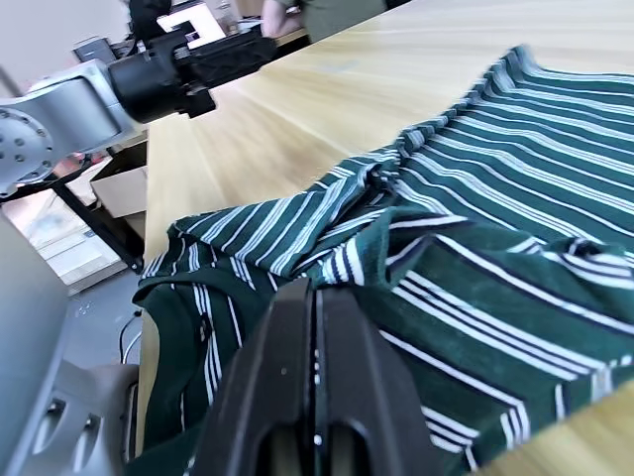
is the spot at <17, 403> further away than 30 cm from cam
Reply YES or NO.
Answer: NO
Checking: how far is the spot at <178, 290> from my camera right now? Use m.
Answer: 0.196 m
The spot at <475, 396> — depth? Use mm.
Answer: 114 mm
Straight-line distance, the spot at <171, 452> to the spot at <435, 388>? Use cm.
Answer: 11.0 cm
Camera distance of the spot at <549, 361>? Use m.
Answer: 0.122 m
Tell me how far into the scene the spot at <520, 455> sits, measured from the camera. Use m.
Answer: 0.118 m
